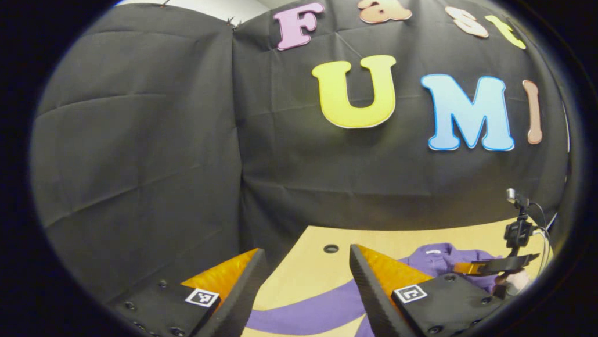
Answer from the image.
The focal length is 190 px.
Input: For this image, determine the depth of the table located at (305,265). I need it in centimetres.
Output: 57.6 centimetres.
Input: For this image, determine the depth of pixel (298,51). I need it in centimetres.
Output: 75.9 centimetres.
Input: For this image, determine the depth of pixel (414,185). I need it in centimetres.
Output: 63.1 centimetres.
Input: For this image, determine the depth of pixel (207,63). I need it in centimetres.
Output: 80.1 centimetres.
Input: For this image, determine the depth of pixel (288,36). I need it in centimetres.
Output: 79.0 centimetres.
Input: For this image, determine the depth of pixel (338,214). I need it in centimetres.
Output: 81.7 centimetres.
